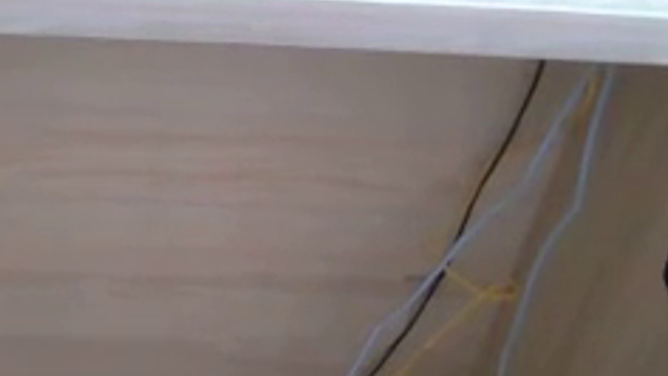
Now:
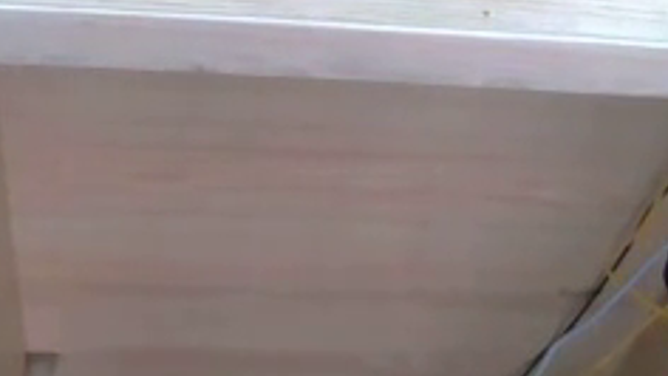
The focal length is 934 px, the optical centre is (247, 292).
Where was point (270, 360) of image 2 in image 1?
[120, 346]
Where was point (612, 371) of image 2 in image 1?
[470, 358]
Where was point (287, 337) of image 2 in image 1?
[132, 323]
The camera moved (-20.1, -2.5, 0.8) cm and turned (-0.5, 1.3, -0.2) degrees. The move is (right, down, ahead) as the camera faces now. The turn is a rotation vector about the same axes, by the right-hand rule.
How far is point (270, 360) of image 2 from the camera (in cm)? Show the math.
Same point in image 1: (120, 346)
Lens distortion: small
With the camera's turn undone = (120, 346) rotated by (0.5, -1.3, 0.2) degrees = (98, 338)
Parallax in x = 98 − 270 = -172 px
Pixels from centre = 98 − 247 = -149 px
Depth = (focal length × move right − pixels from centre × move ahead) / parallax = (934 × (-20.1) − (-149) × 0.8) / (-172) = (-18773.4 − (-119.2)) / (-172) = -18654.2 / (-172) = 108.5 cm
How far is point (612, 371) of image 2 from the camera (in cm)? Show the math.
Same point in image 1: (470, 358)
Lens distortion: small
With the camera's turn undone = (470, 358) rotated by (0.5, -1.3, 0.2) degrees = (447, 350)
Parallax in x = 447 − 612 = -165 px
Pixels from centre = 447 − 247 = 200 px
Depth = (focal length × move right − pixels from centre × move ahead) / parallax = (934 × (-20.1) − 200 × 0.8) / (-165) = (-18773.4 − 160) / (-165) = -18933.4 / (-165) = 114.7 cm
